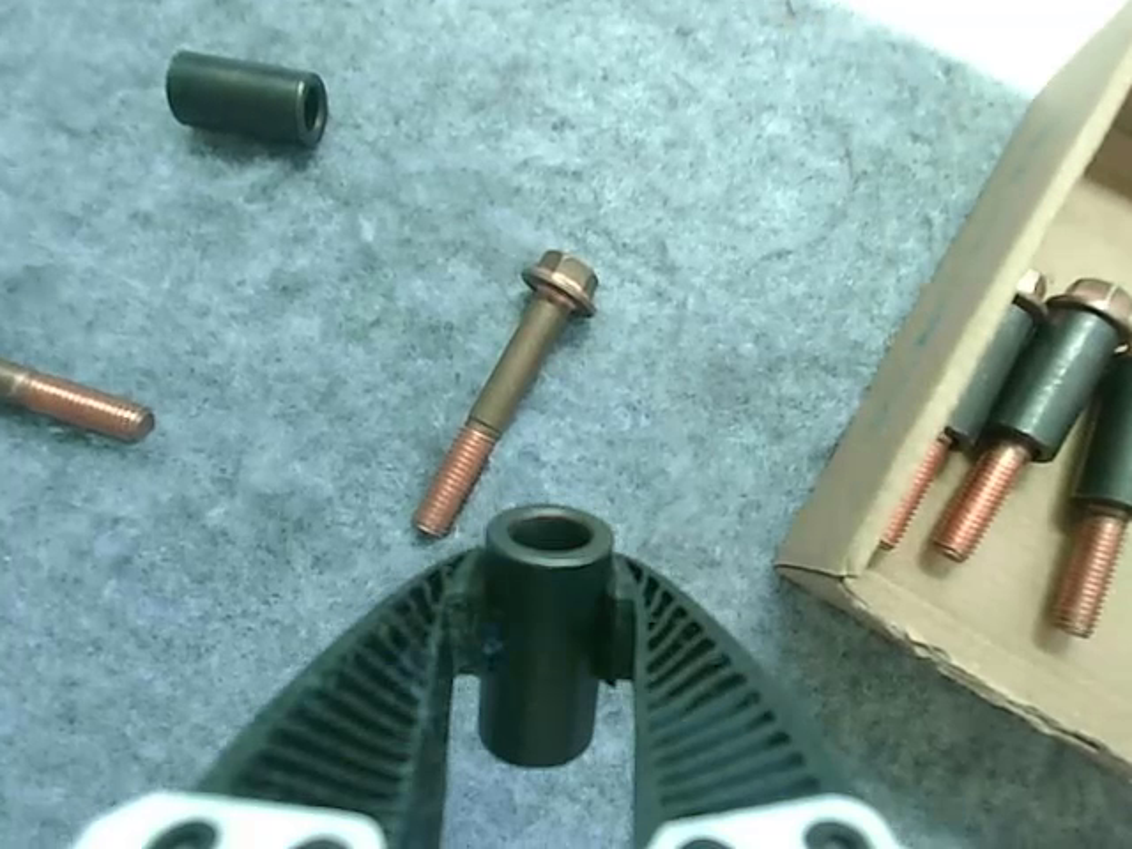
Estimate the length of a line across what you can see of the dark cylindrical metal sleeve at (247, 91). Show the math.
Actual size ~ 1.7 cm
Opposite edges: (240, 132), (253, 63)
Size in pixels = sqrt((253 - 240)**2 + (132 - 63)**2) = 70 px
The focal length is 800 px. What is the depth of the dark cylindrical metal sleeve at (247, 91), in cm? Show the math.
Distance from the camera = focal length * actual size / size in pixels = 800 * 1.7 / 70 = 19.4 cm
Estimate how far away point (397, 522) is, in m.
0.196
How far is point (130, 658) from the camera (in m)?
0.190
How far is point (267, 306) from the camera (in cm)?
20.3
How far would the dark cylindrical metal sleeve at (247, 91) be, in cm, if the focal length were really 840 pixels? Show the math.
Distance from the camera = focal length * actual size / size in pixels = 840 * 1.7 / 70 = 20.4 cm
